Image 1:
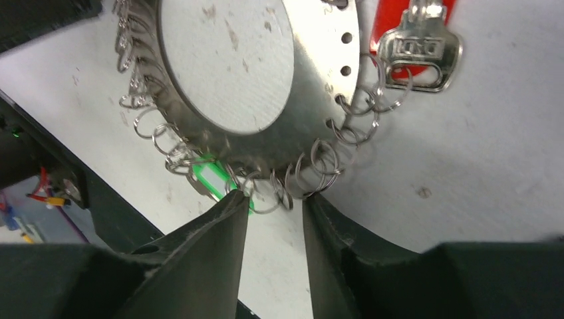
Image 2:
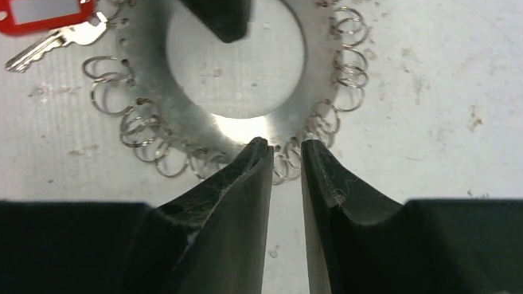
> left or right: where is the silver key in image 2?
left
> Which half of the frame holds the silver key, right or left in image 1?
right
